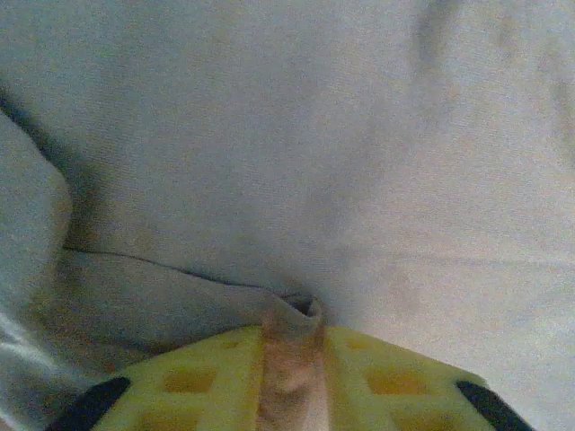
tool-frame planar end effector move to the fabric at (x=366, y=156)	right: 1.8 centimeters, then up: 4.7 centimeters
